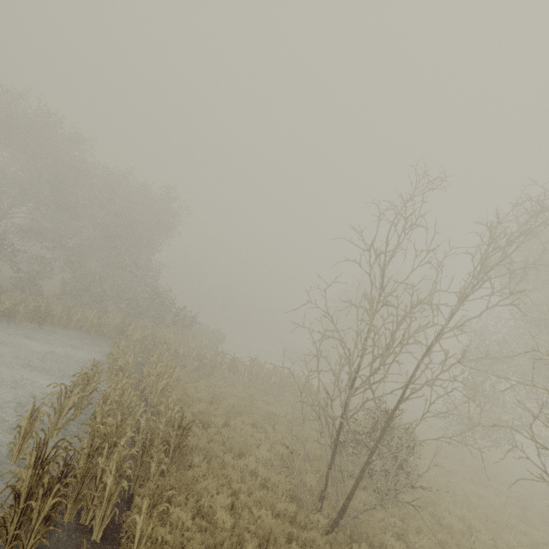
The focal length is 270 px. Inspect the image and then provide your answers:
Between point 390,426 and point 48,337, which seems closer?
point 390,426

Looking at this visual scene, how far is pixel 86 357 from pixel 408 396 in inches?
638

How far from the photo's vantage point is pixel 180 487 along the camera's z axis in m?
6.92

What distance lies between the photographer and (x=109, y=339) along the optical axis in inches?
810

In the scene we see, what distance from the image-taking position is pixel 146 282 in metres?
28.7

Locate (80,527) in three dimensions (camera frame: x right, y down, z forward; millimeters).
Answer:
(-3890, 5075, 5496)

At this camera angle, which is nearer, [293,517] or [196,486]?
[196,486]

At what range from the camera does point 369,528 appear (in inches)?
291

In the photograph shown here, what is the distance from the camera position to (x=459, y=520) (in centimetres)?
996

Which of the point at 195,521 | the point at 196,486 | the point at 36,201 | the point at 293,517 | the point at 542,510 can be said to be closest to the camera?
the point at 195,521

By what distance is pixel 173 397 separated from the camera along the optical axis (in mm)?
11156

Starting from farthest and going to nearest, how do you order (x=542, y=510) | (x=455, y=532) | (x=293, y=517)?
(x=542, y=510) → (x=455, y=532) → (x=293, y=517)

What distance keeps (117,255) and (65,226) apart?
22.7 feet

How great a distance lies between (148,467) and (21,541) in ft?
8.17

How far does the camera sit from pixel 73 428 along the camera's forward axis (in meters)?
8.66

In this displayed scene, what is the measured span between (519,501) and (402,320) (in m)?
14.0

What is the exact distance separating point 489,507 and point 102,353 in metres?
20.5

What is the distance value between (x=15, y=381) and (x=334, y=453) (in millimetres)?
11898

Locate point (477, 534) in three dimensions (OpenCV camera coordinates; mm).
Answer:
(6732, 8640, 9109)

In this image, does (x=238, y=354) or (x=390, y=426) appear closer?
(x=390, y=426)

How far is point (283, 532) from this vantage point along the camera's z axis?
683 centimetres

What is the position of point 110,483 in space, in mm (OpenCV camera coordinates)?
(-3231, 4108, 5398)
